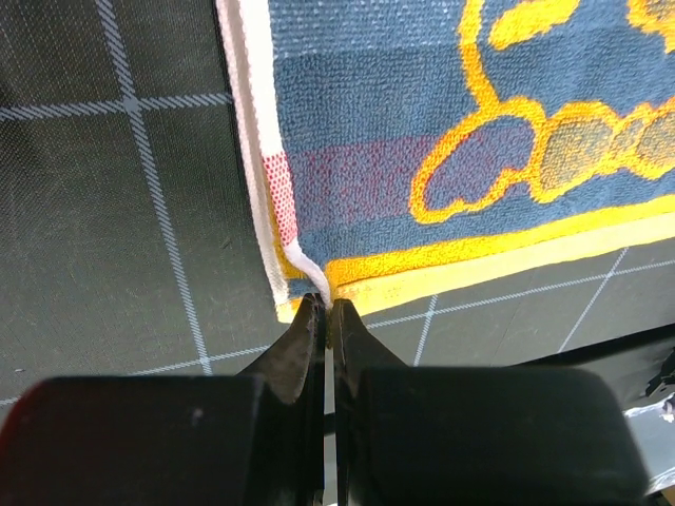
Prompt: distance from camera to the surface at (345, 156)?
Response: 122 millimetres.

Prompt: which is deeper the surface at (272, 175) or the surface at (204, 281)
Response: The surface at (204, 281).

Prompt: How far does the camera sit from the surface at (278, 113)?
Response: 109 millimetres.

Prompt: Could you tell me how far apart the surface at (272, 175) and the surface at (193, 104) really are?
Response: 27 millimetres.

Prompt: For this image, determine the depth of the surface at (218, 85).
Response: 106 millimetres.

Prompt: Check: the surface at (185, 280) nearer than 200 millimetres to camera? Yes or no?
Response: Yes.

